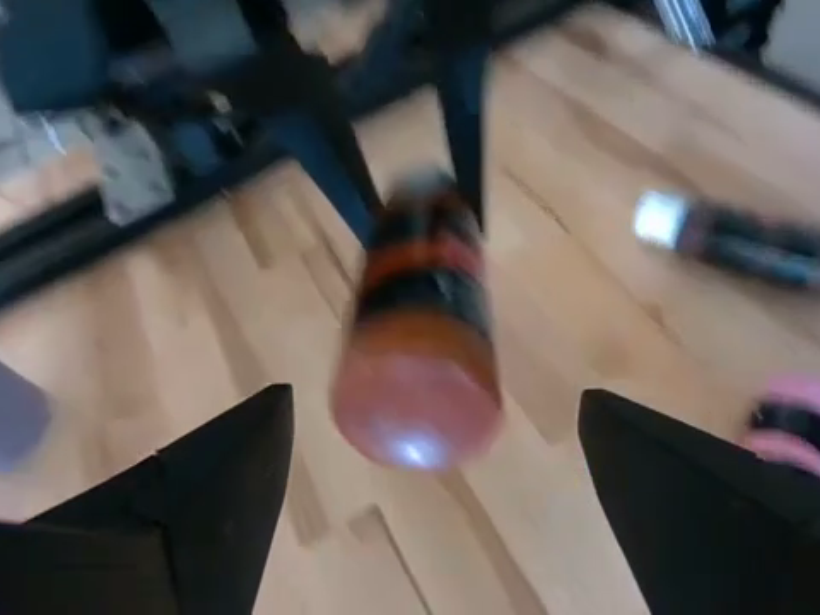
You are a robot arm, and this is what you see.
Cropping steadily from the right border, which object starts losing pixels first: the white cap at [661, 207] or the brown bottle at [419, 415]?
the white cap

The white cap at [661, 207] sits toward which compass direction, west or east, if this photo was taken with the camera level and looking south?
west

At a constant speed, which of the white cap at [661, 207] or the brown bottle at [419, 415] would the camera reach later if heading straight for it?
the white cap

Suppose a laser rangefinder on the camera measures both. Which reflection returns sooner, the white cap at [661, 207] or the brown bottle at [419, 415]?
the brown bottle

